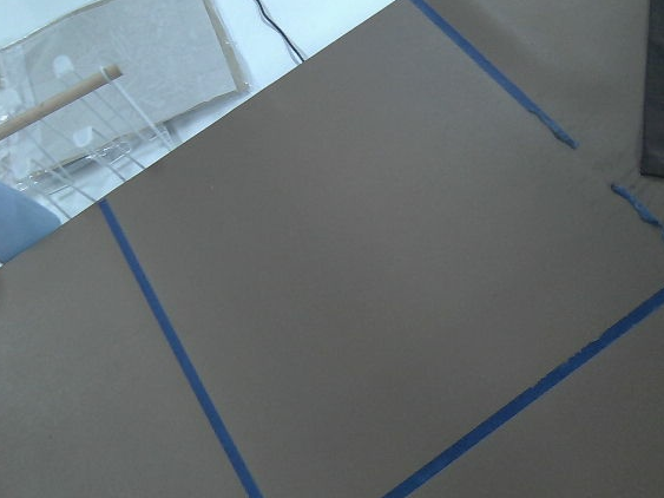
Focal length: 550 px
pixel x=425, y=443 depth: 17.5in
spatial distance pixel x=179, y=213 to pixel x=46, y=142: 10.9in
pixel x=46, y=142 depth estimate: 27.8in
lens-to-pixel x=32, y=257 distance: 22.6in
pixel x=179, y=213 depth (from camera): 22.2in
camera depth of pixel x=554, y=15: 22.2in
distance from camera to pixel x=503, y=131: 20.8in
